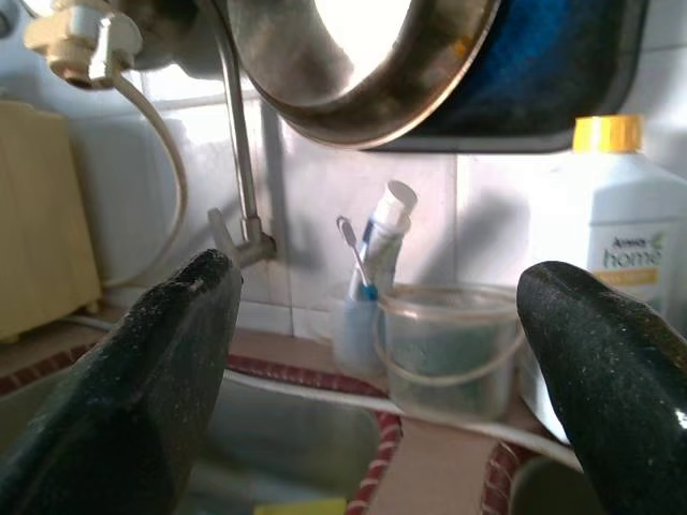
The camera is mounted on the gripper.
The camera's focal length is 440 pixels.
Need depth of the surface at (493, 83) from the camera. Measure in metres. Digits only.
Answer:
0.314
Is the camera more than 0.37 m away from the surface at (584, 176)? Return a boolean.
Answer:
False
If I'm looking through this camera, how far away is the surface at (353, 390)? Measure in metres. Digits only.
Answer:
0.396
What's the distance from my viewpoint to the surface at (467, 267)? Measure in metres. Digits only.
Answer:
0.405
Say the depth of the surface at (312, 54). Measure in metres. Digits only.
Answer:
0.340
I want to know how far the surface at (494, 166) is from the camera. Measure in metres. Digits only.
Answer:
0.376
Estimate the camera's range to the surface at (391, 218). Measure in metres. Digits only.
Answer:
0.338
